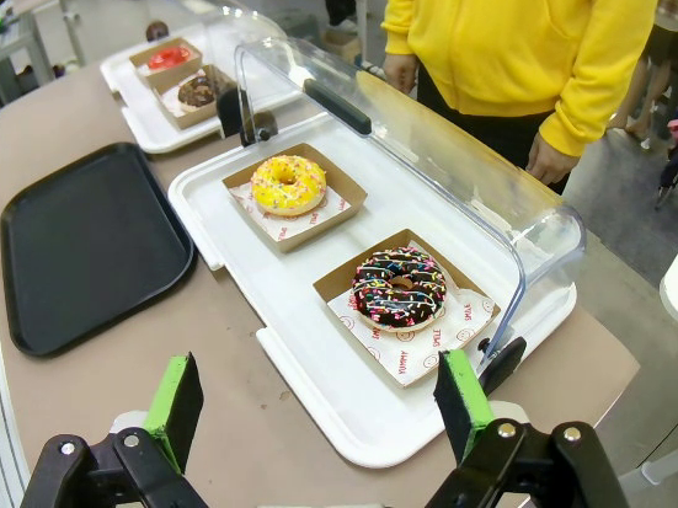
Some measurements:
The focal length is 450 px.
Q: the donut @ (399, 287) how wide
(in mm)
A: About 94 millimetres.
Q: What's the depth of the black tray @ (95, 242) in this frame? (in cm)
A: Maybe 55.6 centimetres.
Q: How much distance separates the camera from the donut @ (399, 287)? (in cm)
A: Somewhere near 45.1 centimetres.
